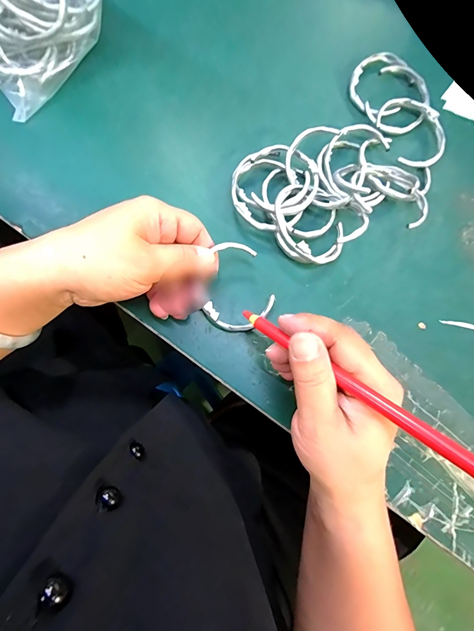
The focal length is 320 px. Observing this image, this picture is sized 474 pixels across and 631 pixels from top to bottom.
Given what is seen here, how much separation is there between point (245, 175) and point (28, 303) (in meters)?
0.194

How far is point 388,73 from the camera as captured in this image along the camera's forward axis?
11.79 inches

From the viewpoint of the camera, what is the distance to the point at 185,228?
0.226 metres

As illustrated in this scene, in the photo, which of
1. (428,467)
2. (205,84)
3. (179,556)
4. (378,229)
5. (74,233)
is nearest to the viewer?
(179,556)

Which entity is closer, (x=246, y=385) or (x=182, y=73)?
(x=246, y=385)

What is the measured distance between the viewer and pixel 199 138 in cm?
29.1

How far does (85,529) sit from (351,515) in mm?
141

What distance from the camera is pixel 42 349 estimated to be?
339mm

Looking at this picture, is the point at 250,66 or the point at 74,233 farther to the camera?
the point at 250,66

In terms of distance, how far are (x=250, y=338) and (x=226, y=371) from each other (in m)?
0.032

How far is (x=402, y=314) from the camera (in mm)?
261

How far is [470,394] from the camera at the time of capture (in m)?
0.248

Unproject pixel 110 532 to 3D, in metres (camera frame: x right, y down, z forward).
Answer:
(-0.059, 0.100, 0.149)

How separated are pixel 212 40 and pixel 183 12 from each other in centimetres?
4.1

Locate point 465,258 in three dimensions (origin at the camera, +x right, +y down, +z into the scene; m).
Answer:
(0.193, -0.048, 0.272)

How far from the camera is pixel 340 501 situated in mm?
184

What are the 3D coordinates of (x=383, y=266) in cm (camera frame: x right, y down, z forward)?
(12.2, -4.1, 26.9)

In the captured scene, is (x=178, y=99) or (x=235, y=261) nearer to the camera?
(x=235, y=261)

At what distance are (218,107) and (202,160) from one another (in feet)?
0.182

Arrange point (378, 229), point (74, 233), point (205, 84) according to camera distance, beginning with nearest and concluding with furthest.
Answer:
point (74, 233) → point (378, 229) → point (205, 84)

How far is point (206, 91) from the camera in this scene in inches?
11.82

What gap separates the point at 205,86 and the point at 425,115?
202 mm

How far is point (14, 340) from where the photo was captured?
211mm
